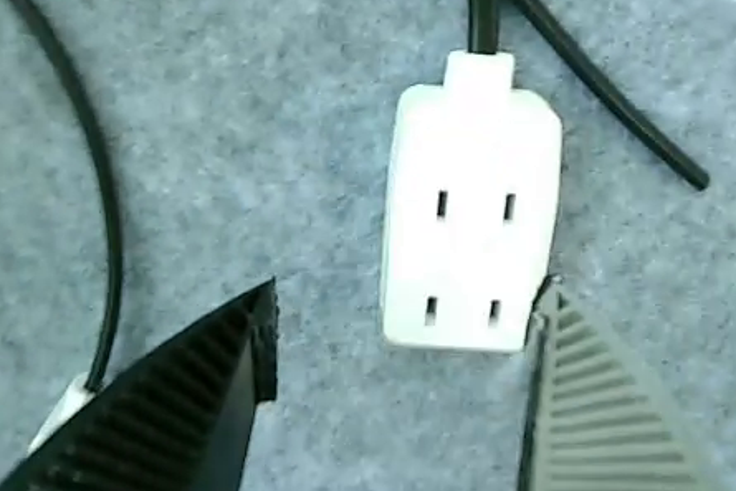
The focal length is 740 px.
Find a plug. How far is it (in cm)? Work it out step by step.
Location: (473, 174)
Edge pixels: (462, 347), (481, 55)
Apparent span = sqrt((481 - 462)^2 + (347 - 55)^2) = 293 px
Actual span: about 5.2 cm
Distance = focal length * actual span / apparent span = 740 * 5.2 / 293 = 13.1 cm
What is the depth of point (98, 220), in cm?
16.0
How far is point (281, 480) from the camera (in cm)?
19.0
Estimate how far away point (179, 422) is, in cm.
9.8
